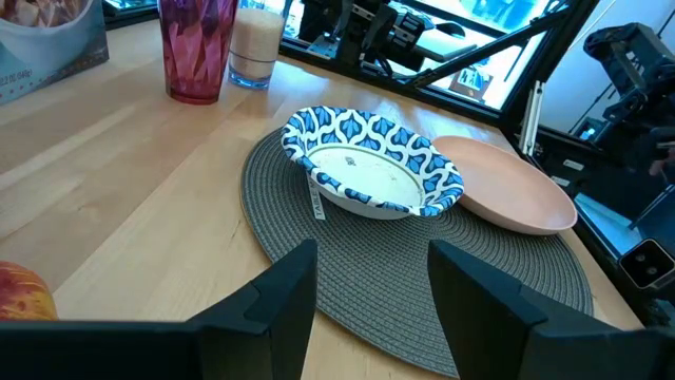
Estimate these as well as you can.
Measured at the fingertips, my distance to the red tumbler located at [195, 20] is thirty-five centimetres.
